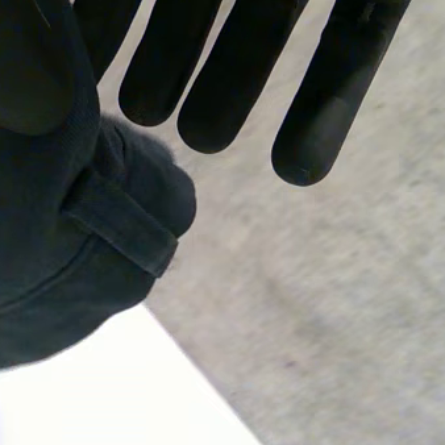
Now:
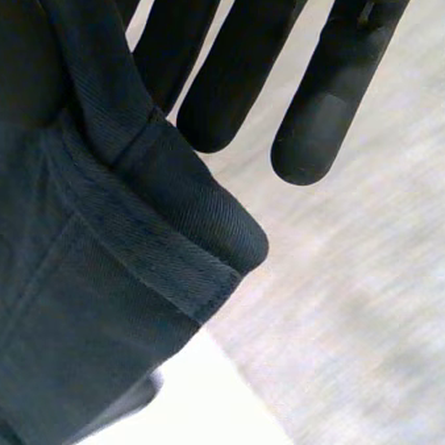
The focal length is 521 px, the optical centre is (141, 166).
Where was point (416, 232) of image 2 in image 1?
[313, 226]
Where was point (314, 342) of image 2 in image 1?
[238, 318]
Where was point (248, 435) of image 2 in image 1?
[184, 393]
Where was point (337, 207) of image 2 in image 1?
[251, 207]
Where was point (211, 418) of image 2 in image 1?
[148, 383]
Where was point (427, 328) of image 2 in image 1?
[324, 304]
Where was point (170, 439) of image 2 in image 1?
[103, 403]
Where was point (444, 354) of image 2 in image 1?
[337, 324]
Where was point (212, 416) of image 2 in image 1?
[150, 381]
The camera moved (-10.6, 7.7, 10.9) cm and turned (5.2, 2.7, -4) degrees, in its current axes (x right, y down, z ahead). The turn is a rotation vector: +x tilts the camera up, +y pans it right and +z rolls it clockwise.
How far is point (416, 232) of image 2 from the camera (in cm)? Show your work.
In image 1: (313, 226)
Lens distortion: small
With the camera's turn undone = (313, 226) rotated by (-5.2, -2.7, 4) degrees = (282, 284)
Shift in x = 282 - 416 = -134 px
Pixels from centre = 282 - 141 = 141 px
Depth = (focal length · move right - pixels from centre · move ahead) / shift = (521 · (-10.6) - 141 · 10.9) / (-134) = (-5522.6 - 1536.9) / (-134) = -7059.5 / (-134) = 52.7 cm
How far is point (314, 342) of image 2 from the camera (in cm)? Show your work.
In image 1: (238, 318)
Lens distortion: small
With the camera's turn undone = (238, 318) rotated by (-5.2, -2.7, 4) degrees = (203, 375)
Shift in x = 203 - 314 = -111 px
Pixels from centre = 203 - 141 = 62 px
Depth = (focal length · move right - pixels from centre · move ahead) / shift = (521 · (-10.6) - 62 · 10.9) / (-111) = (-5522.6 - 675.8) / (-111) = -6198.4 / (-111) = 55.8 cm
